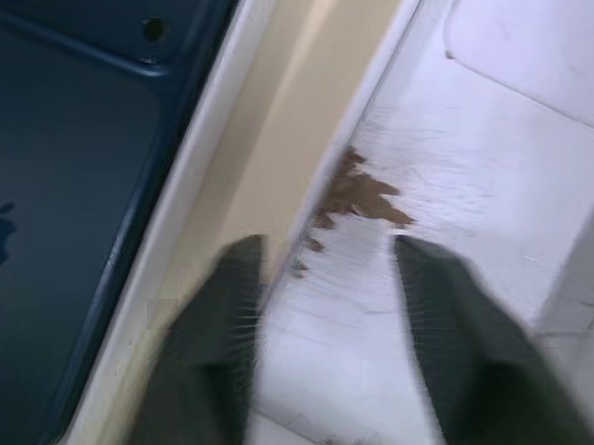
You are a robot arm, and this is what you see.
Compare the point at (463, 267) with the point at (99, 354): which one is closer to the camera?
The point at (463, 267) is the nearer one.
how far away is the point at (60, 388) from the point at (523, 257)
Straight line: 14.4cm.
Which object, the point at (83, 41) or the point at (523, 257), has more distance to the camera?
It would be the point at (523, 257).
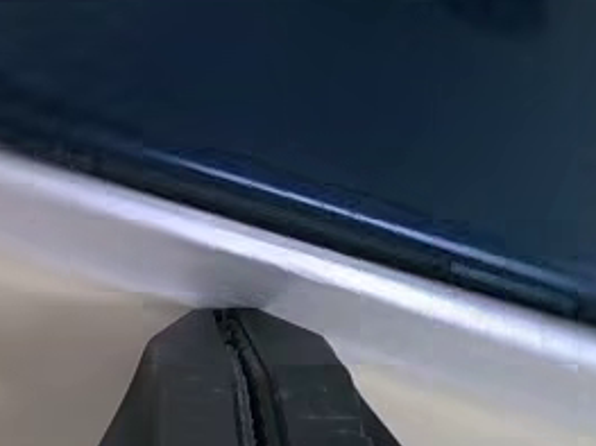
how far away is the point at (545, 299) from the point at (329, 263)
Straight line: 2.2cm.
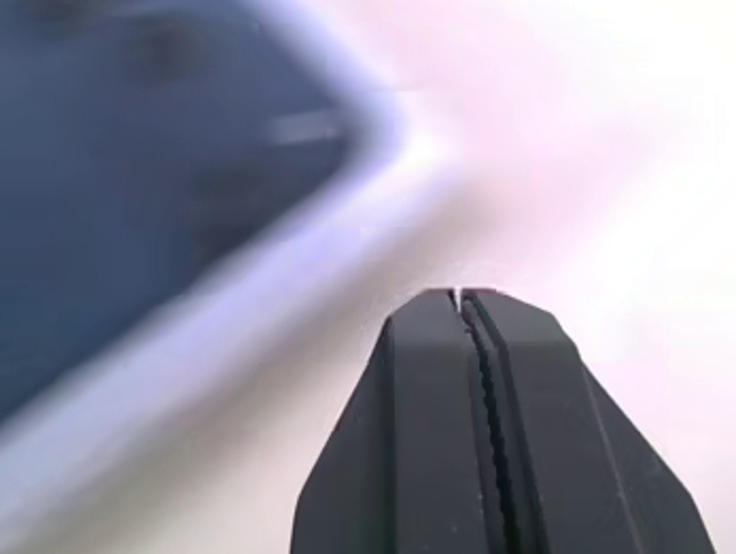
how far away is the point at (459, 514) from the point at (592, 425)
Straight line: 1.5cm.
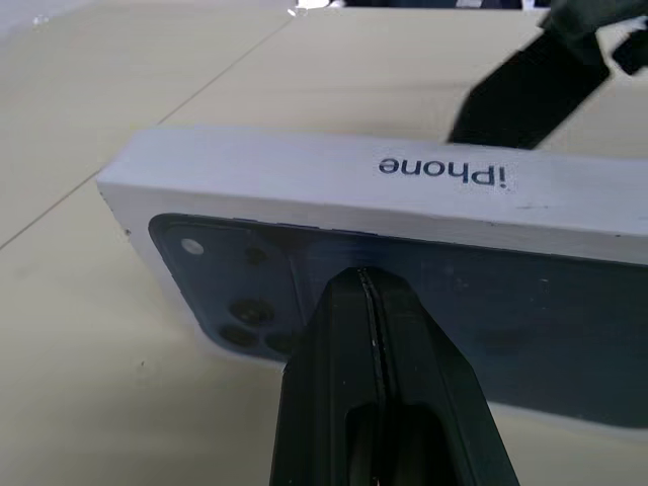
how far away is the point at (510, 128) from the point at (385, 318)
Straight line: 6.9cm.
